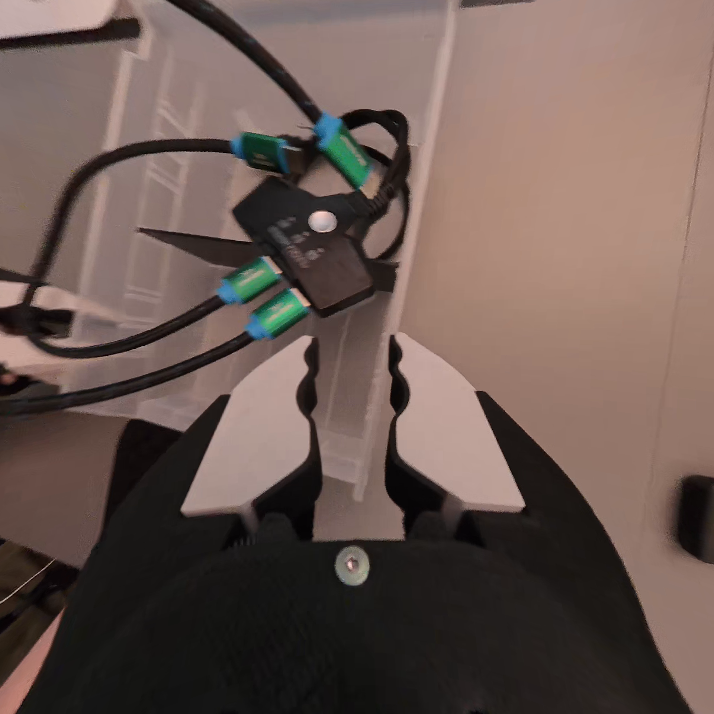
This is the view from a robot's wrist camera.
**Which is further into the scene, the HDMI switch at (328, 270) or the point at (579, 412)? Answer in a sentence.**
In terms of distance to the camera, between the HDMI switch at (328, 270) and the point at (579, 412) the larger belongs to the point at (579, 412).

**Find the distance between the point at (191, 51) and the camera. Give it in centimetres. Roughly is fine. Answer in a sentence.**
The estimated depth of the point at (191, 51) from the camera is 22 cm.

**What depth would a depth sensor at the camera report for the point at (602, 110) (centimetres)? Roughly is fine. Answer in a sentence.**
The image puts the point at (602, 110) at a depth of 23 cm.

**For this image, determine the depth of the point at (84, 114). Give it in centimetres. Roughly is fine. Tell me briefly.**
The point at (84, 114) is at a depth of 34 cm.

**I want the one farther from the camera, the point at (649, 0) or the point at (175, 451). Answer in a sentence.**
Comparing the point at (649, 0) with the point at (175, 451), the object at greater depth is the point at (649, 0).

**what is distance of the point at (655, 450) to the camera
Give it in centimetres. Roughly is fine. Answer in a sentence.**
Looking through the camera, the point at (655, 450) is about 22 cm away.

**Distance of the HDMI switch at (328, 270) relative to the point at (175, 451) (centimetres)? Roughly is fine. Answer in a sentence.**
The actual distance between the point at (175, 451) and the HDMI switch at (328, 270) is close to 12 cm.

